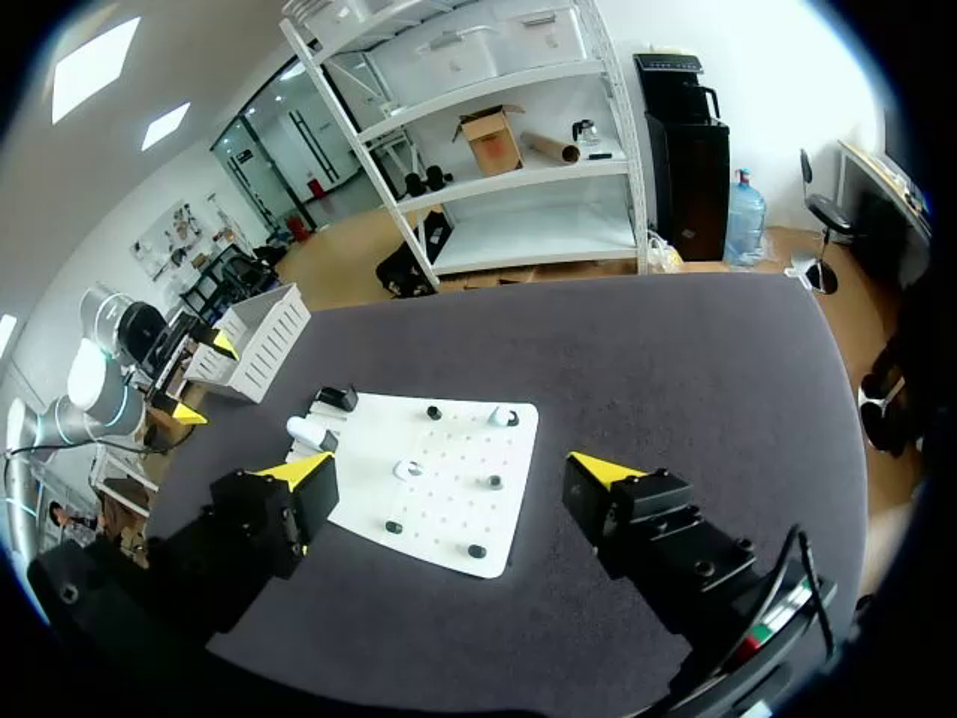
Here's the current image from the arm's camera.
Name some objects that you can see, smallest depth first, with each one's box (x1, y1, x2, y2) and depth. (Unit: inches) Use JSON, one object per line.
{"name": "white pegboard", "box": [310, 393, 538, 579], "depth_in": 10.5}
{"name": "white plastic hook", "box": [393, 461, 425, 482], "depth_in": 11.2}
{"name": "white plastic basket", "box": [185, 284, 311, 404], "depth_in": 18.9}
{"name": "white metal shelf", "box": [398, 147, 628, 212], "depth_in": 43.2}
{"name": "cardboard box", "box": [453, 105, 523, 177], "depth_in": 43.4}
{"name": "white metal shelf", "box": [434, 205, 636, 275], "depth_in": 57.8}
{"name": "black backpack", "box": [375, 212, 452, 298], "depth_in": 70.5}
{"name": "black office chair", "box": [223, 256, 278, 301], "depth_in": 88.2}

